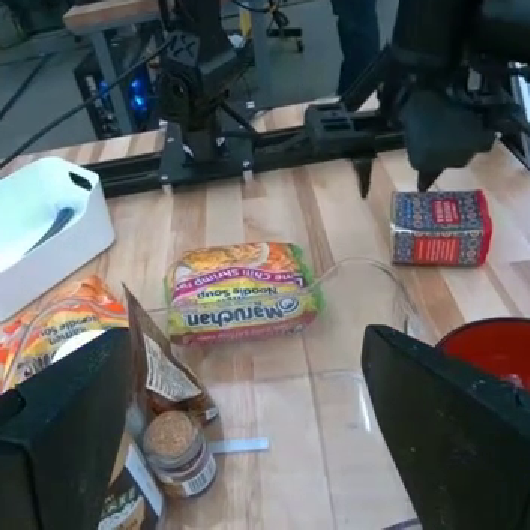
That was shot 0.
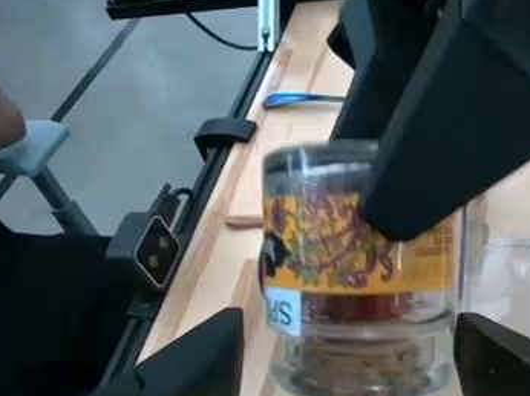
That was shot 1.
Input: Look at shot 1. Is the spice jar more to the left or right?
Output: Right.
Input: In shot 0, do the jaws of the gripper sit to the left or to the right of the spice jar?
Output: Right.
